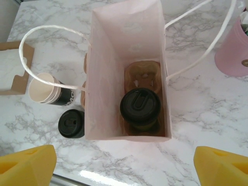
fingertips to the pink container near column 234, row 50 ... right: 23.8 cm; up: 2.1 cm; forward: 27.2 cm
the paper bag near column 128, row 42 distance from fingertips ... 29.4 cm
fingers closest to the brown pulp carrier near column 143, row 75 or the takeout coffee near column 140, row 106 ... the takeout coffee
